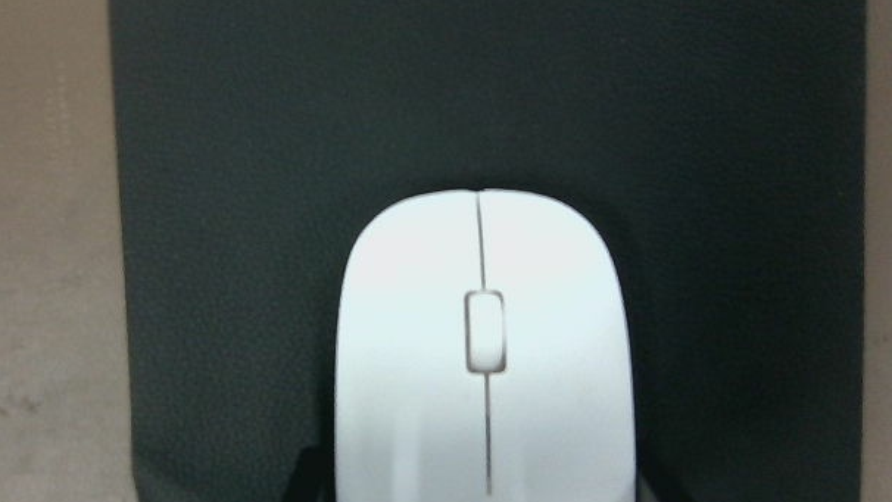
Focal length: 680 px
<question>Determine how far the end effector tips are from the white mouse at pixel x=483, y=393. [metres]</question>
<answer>My estimate: 0.040 m.</answer>
